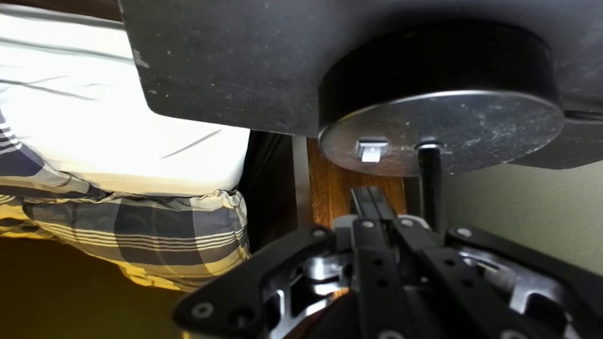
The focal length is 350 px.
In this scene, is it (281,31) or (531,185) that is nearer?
(281,31)

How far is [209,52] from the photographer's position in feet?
0.54

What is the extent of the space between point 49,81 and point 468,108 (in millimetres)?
442

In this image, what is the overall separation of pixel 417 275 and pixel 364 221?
1.12 inches

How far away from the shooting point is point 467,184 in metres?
0.59

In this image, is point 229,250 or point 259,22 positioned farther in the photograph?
point 229,250

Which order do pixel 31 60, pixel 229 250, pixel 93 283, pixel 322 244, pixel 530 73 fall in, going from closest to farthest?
pixel 322 244, pixel 530 73, pixel 31 60, pixel 229 250, pixel 93 283

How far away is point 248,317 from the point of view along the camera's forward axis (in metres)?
0.09

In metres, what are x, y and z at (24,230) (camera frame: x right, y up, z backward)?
(-0.761, -0.162, -0.942)

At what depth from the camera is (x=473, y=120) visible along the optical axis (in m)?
0.15

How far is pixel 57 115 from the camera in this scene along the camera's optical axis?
0.41 metres

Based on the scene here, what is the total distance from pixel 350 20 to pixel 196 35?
0.07m

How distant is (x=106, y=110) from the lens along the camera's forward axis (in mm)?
426

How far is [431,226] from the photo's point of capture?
16.8cm

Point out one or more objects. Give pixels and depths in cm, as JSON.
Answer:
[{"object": "small pale switch", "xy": [371, 152], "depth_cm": 18.6}]

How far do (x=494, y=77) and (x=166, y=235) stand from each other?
67.1 centimetres

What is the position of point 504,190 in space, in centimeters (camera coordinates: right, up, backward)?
(30.6, -3.0, -52.8)

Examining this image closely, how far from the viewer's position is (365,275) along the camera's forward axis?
0.09 m
